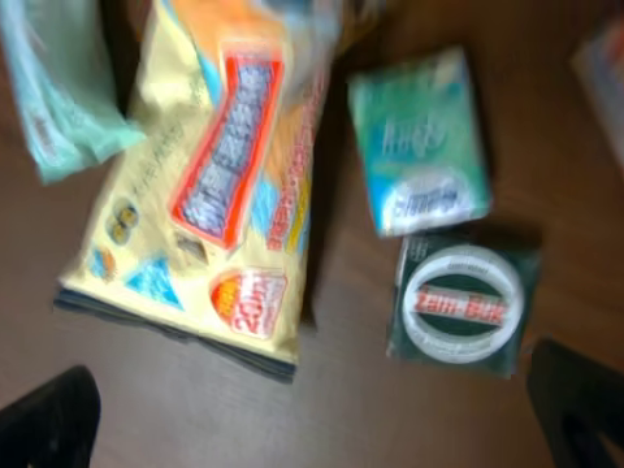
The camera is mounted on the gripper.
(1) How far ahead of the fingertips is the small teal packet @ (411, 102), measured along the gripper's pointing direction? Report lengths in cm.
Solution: 12.6 centimetres.
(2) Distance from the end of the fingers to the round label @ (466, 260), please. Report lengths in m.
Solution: 0.138 metres, roughly.
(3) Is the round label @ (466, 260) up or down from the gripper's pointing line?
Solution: To aim directly at the round label @ (466, 260), the end effector must shift, in its own frame, down.
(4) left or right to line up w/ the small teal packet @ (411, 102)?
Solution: Looks like right.
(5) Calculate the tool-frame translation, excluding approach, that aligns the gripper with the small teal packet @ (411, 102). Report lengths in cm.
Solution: Move the gripper 5.0 centimetres to the right and 4.6 centimetres up.
